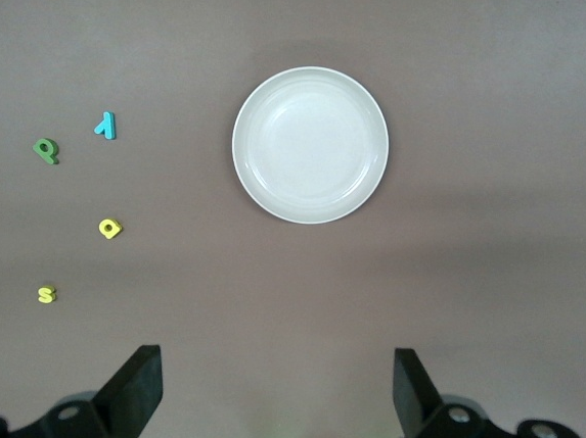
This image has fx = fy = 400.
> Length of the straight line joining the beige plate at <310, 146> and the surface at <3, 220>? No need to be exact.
44 centimetres.
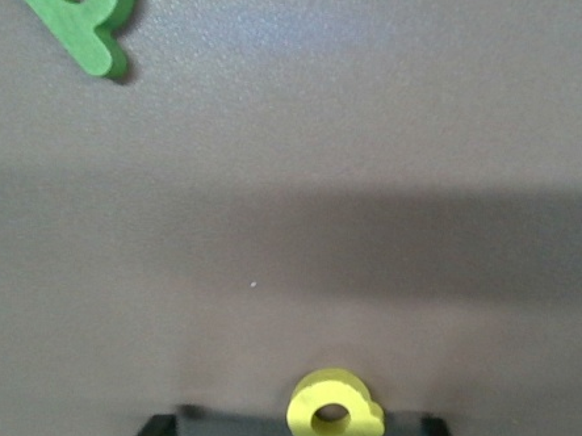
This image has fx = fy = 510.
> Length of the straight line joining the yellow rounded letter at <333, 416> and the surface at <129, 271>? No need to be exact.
7 centimetres.
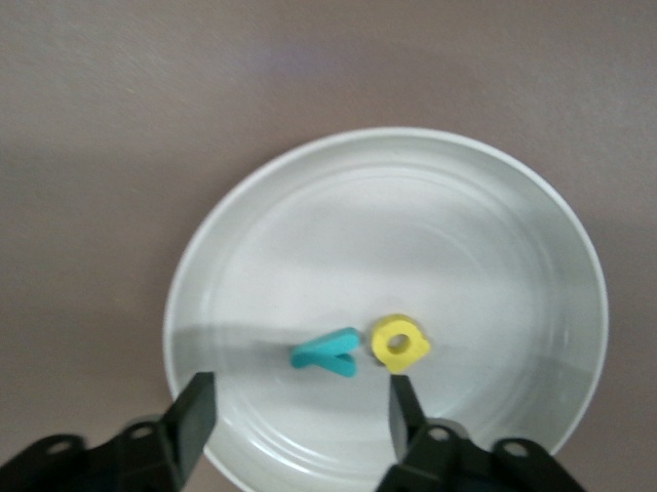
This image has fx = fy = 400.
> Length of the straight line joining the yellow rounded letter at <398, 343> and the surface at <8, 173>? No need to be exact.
20 centimetres.
